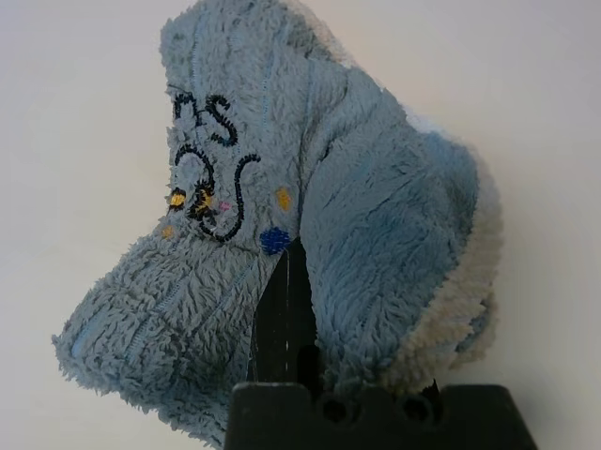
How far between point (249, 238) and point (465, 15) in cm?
13.7

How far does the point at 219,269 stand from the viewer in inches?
4.87

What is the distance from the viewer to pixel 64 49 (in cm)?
15.8

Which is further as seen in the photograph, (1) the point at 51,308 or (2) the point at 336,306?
(1) the point at 51,308

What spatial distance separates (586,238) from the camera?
0.472ft

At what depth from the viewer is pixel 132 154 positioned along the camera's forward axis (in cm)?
14.7

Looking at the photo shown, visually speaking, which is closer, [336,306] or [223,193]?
[336,306]

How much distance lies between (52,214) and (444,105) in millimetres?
165

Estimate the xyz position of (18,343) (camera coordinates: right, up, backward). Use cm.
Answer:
(-10.1, -4.3, -13.3)

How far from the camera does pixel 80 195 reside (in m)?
0.145

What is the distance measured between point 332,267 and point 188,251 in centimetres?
5.3

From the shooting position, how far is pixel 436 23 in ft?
0.527

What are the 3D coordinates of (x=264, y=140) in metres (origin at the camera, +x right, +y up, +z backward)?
(-0.012, 0.032, -0.138)

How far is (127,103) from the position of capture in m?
0.152

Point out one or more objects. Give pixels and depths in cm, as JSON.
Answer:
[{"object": "rag", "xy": [310, 216], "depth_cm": 11.9}]

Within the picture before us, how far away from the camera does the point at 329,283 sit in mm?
103

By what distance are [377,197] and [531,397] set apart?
95 mm
